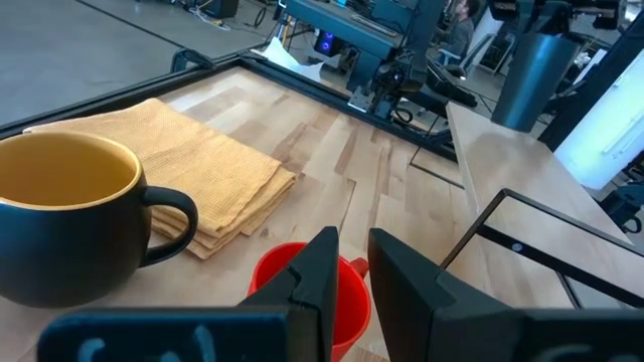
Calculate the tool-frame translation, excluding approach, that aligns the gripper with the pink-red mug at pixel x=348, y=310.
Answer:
Go 0.6 centimeters right and 10.5 centimeters down.
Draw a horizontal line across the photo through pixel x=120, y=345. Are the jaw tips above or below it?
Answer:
In the photo, the jaw tips are above pixel x=120, y=345.
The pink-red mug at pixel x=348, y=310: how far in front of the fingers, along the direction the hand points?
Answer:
Still 8.7 centimeters.
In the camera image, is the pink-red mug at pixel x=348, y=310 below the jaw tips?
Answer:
Yes.
